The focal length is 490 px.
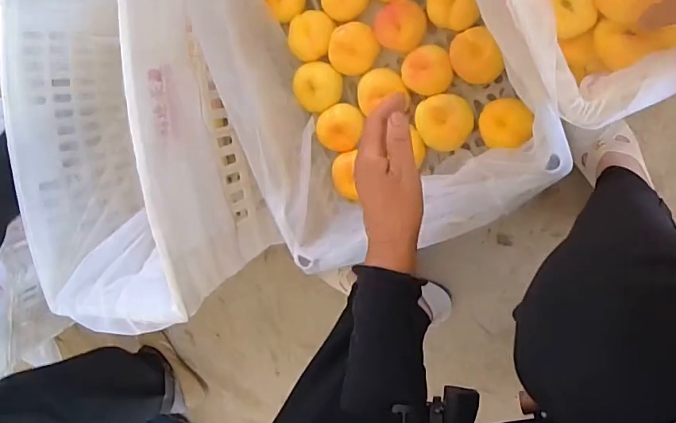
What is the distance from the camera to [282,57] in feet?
2.328

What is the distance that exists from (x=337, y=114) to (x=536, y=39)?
354 millimetres

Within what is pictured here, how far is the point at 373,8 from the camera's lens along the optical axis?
63.4cm

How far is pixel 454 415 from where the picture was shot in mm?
380

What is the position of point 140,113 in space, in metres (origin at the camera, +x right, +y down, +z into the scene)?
(-0.232, -0.099, 0.516)

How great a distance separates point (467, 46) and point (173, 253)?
0.437m

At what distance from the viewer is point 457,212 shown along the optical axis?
0.530m

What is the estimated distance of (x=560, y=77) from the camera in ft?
1.109

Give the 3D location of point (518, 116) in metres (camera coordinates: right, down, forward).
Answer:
(0.220, -0.118, 0.562)

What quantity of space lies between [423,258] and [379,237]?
388 mm

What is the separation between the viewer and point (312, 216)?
0.630 meters

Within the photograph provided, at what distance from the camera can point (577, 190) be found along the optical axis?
0.619m

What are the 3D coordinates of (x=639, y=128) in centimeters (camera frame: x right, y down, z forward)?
(41.4, -11.4, 57.6)

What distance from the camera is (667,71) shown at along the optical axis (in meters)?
0.300

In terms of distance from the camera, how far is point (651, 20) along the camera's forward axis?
1.129ft
